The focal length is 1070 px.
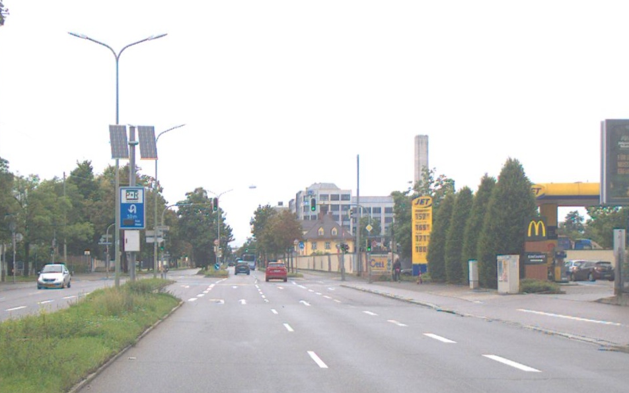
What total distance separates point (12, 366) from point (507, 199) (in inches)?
1739

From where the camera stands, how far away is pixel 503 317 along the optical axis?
34.3 meters

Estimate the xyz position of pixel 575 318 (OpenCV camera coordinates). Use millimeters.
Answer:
(7604, 3418, 31711)

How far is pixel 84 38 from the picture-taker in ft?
145

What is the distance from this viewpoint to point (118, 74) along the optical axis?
4417 centimetres

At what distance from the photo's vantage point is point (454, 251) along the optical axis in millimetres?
63843

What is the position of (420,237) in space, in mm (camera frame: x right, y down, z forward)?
(7654, 2852, 78248)

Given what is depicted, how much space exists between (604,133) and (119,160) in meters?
17.4

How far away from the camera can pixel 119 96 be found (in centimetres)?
4403

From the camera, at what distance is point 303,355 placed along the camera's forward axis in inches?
732

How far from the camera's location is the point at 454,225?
211ft

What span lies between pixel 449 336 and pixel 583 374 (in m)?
8.91

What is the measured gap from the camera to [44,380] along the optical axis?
11418 mm

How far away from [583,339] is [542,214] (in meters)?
30.3

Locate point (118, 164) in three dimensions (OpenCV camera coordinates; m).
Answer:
(-8.13, -1.27, 43.88)

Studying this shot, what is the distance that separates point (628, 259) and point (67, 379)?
26754mm

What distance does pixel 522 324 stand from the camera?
3035 cm

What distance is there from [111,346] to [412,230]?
205 ft
